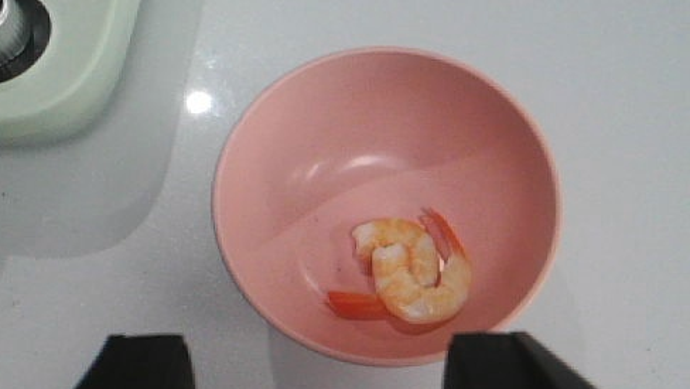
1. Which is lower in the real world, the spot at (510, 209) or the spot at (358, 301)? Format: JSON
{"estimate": "spot at (358, 301)"}
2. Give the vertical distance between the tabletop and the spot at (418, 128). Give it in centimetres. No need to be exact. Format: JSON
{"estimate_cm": 3}
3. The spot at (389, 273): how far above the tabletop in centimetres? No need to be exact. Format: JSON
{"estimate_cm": 2}
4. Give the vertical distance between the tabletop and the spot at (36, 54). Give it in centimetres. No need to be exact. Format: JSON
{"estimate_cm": 6}
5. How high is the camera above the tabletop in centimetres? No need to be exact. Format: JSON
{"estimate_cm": 31}
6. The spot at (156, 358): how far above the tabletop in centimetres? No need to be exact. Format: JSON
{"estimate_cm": 21}
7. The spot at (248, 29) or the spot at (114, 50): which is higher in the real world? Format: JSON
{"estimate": "spot at (114, 50)"}
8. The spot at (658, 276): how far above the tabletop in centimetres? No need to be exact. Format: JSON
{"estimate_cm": 0}
